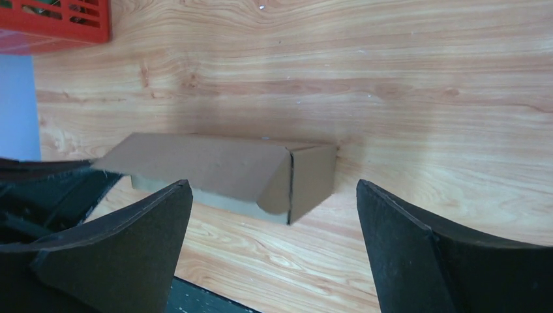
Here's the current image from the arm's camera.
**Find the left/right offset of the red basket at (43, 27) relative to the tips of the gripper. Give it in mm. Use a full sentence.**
Measured left/right from the fingertips, the red basket sits 268 millimeters to the left.

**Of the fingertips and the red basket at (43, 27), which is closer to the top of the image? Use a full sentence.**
The red basket at (43, 27) is closer to the top edge than the fingertips.

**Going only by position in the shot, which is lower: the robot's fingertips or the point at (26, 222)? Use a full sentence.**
In the shot, the point at (26, 222) appears lower than the robot's fingertips.

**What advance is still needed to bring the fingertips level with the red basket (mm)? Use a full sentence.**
Only counting the approach direction, the red basket is forward of the fingertip plane by 243 millimeters.

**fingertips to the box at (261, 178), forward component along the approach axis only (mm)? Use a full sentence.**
Projected onto the approach axis, the distance from the fingertips to the box comes to 17 millimeters.

